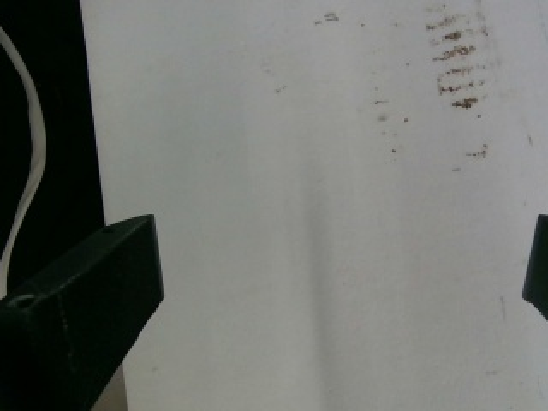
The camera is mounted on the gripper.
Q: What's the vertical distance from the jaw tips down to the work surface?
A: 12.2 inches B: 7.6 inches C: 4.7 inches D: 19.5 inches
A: C
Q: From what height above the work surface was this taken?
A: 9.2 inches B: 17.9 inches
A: A
